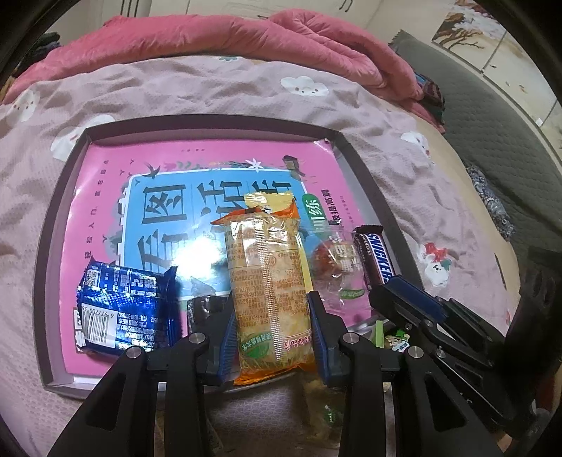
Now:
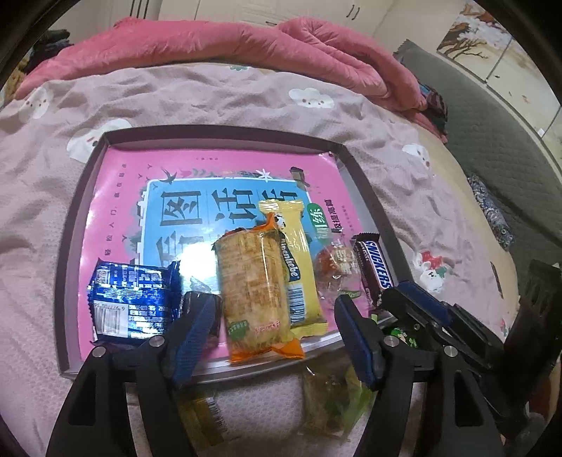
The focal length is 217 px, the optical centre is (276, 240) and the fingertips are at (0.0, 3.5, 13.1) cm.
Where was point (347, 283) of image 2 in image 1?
[349, 282]
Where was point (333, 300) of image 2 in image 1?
[333, 301]
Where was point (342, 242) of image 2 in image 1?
[341, 235]
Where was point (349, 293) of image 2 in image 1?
[351, 292]
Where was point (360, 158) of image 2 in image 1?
[358, 145]
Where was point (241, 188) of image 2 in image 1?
[230, 180]
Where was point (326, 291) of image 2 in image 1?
[326, 292]
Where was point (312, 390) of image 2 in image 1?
[311, 401]
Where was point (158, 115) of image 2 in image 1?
[143, 109]
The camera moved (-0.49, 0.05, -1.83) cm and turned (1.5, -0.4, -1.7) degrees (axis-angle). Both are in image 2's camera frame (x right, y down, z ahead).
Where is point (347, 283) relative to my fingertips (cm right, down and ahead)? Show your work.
Match in image 1: (349, 282)
Lens distortion: small
With the camera's turn undone = (349, 282) rotated by (-1.5, 0.4, 1.7) degrees = (350, 290)
Parallax in y = 290 - 283 = 7 px, too small to triangulate
Depth ≈ 16.1 cm
Right of the camera ≈ 5.5 cm
Down from the camera ≈ 3.3 cm
From the fingertips = (right, down, depth) - fingertips = (5.5, 3.3, 16.1) - (0.0, 3.5, 13.1) = (5.5, -0.2, 3.0) cm
Between the fingers? no
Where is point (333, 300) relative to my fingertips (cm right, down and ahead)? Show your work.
Match in image 1: (333, 301)
Lens distortion: small
With the camera's turn undone = (333, 301) rotated by (-1.5, 0.4, 1.7) degrees = (333, 309)
Parallax in y = 309 - 300 = 9 px, too small to triangulate
Depth ≈ 15.9 cm
Right of the camera ≈ 4.4 cm
Down from the camera ≈ 4.6 cm
From the fingertips = (right, down, depth) - fingertips = (4.4, 4.6, 15.9) - (0.0, 3.5, 13.1) = (4.4, 1.1, 2.8) cm
Between the fingers? no
